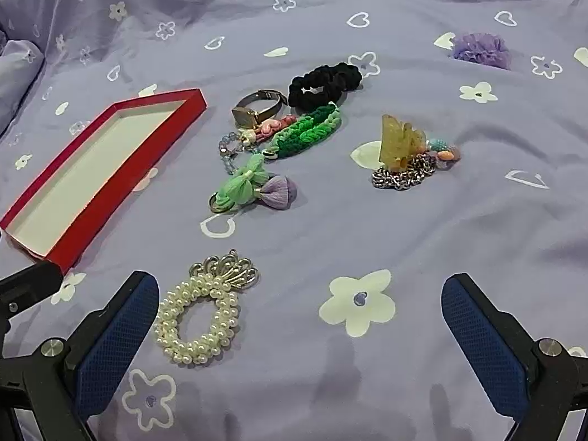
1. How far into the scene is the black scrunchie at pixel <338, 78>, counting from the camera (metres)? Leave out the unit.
0.362
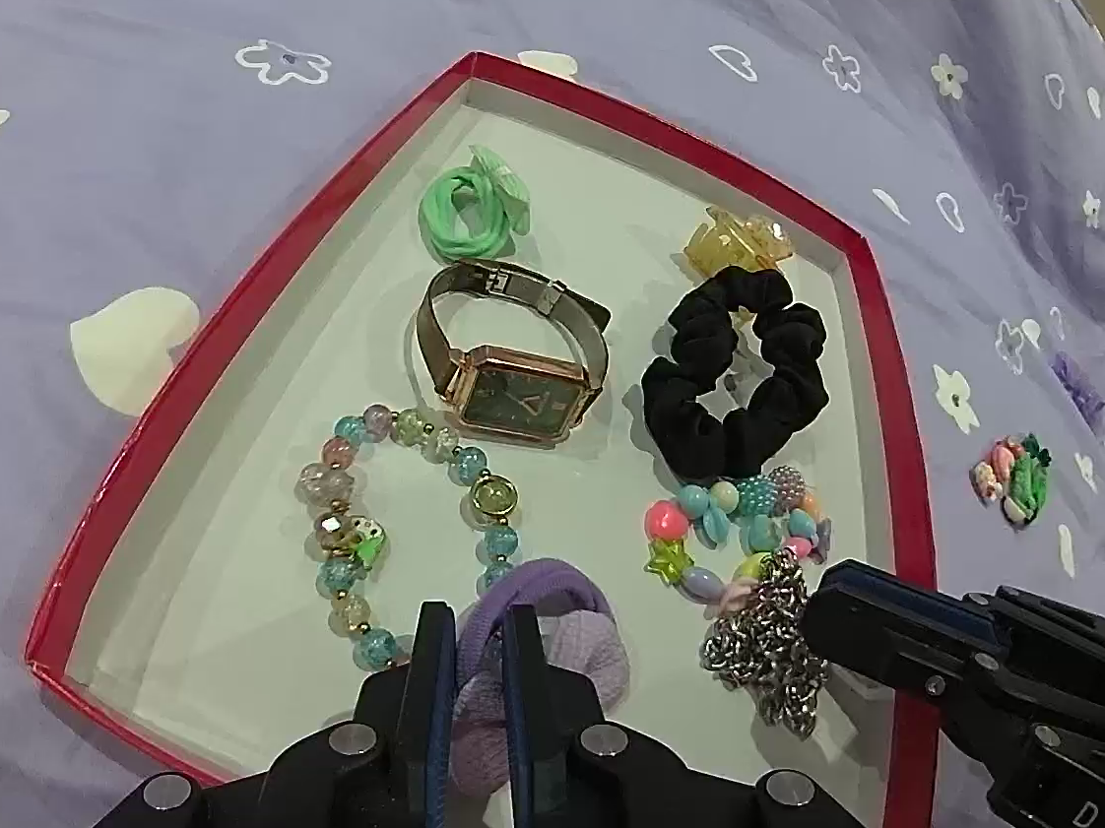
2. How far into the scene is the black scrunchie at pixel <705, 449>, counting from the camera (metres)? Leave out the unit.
0.166
